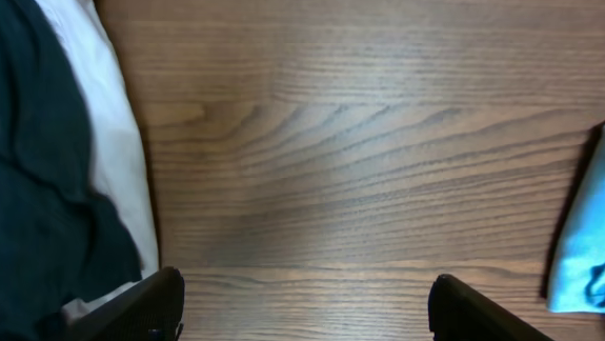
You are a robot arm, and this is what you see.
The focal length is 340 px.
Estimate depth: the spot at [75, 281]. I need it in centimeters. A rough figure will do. 22 centimeters
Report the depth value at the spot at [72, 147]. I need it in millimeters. 213 millimeters
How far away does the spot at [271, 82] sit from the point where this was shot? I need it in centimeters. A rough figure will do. 24 centimeters
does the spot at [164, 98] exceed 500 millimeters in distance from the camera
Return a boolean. false
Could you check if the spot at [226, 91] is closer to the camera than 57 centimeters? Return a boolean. true
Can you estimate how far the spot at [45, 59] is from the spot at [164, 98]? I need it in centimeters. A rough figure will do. 7 centimeters
